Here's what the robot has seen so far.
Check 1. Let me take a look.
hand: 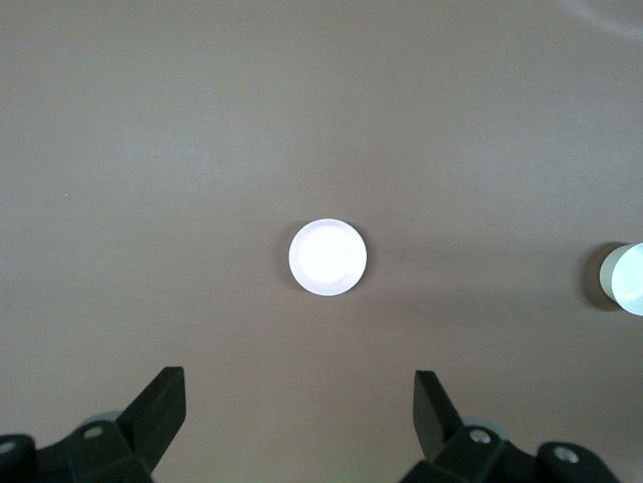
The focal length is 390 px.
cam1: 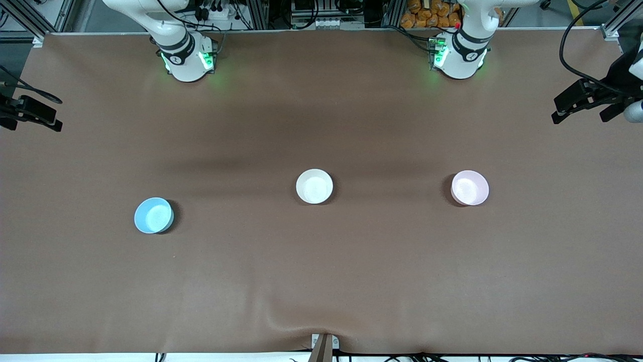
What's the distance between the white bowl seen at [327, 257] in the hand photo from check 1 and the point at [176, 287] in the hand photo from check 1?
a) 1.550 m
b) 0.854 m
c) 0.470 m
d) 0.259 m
d
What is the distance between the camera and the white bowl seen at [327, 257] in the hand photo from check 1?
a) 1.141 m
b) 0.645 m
b
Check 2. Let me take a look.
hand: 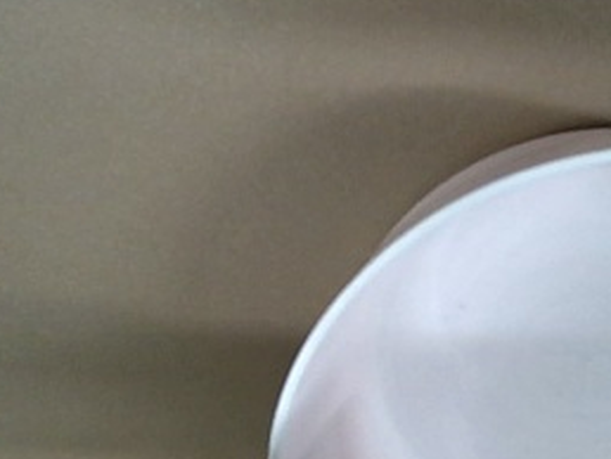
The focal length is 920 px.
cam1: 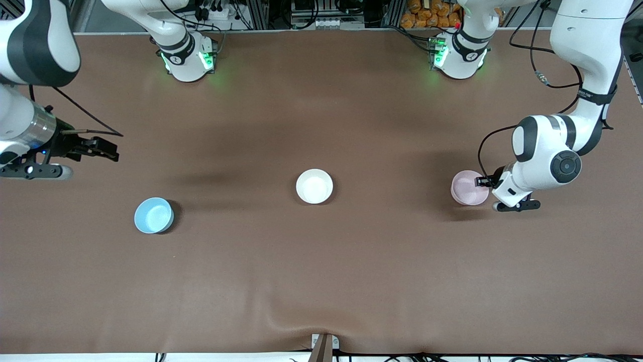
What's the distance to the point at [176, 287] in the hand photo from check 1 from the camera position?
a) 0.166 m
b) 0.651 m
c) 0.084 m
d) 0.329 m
b
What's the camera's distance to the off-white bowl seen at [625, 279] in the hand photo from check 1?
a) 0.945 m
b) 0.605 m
b
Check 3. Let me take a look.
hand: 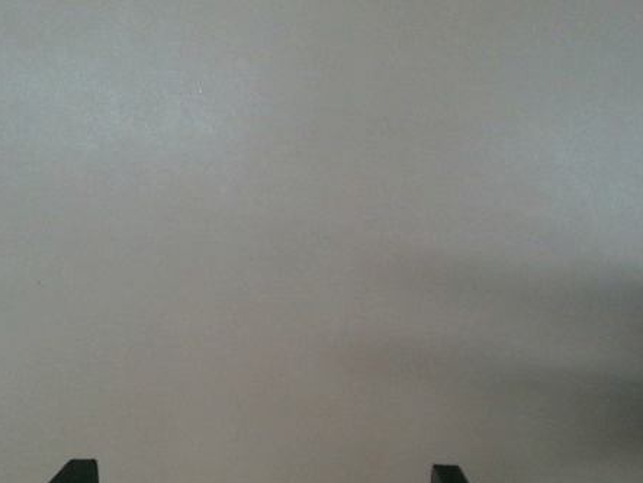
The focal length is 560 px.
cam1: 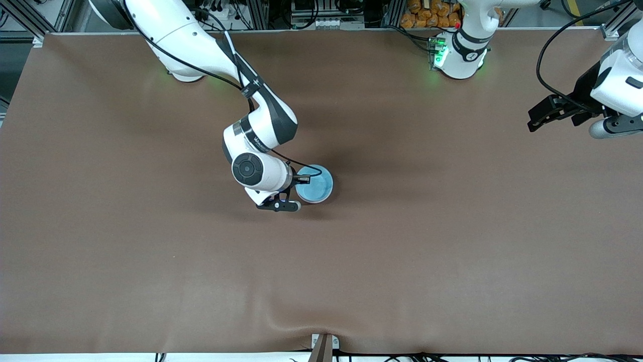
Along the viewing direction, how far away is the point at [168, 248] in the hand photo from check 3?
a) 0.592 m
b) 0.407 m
a
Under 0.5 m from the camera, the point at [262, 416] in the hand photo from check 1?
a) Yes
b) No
b
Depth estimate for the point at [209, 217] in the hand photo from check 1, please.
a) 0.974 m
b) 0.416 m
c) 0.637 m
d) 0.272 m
c
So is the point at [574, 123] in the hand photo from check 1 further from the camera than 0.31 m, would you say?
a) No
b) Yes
b
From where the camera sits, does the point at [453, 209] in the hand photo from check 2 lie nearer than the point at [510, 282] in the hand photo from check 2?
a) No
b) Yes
b
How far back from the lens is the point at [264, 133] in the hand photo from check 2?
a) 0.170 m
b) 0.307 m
a
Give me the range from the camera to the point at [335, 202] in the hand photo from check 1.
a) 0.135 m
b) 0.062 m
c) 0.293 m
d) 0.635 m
d
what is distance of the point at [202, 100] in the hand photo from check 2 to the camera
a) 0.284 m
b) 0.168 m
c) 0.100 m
b
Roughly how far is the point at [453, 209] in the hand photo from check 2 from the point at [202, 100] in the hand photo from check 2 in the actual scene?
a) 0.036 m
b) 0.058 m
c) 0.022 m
b
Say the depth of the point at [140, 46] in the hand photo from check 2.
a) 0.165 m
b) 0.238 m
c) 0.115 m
a
